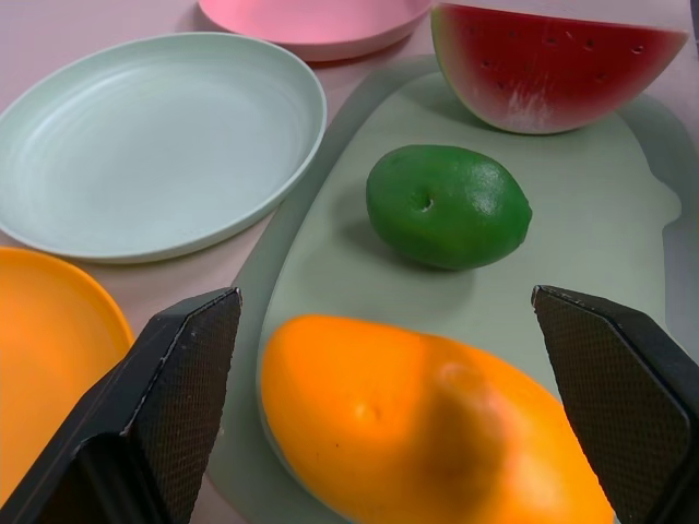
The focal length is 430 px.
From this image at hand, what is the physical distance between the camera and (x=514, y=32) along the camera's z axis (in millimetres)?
214

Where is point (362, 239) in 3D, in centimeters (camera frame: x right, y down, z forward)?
(0.7, -1.3, 20.4)

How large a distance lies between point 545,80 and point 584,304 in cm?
18.5

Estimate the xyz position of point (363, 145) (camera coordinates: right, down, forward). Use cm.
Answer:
(0.8, -6.9, 24.4)

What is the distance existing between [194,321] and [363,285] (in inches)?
4.64

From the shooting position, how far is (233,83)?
28.5 centimetres

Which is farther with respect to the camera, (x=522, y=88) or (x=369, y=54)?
(x=369, y=54)

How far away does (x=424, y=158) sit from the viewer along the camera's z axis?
16.5cm

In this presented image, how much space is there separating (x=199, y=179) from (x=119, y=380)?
19.4 cm

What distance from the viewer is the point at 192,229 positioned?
0.215 meters

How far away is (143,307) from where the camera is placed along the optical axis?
0.638 ft

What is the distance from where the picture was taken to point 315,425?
108 millimetres

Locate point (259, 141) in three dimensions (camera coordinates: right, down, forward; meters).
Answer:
(-0.052, -0.074, 0.253)

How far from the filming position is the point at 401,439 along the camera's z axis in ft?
0.334

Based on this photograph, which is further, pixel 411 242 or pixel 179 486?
pixel 411 242

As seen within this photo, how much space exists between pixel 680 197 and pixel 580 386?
0.632ft

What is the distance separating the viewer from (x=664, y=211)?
21.0 centimetres

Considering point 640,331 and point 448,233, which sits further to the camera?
point 448,233

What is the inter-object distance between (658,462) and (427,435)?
0.049 meters

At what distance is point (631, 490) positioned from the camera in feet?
0.225

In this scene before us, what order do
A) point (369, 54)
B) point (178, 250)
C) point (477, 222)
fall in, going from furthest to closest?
point (369, 54) → point (178, 250) → point (477, 222)

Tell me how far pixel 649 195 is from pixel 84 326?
0.880 ft

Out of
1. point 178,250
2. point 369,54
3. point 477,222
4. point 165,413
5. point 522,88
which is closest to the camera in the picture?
point 165,413
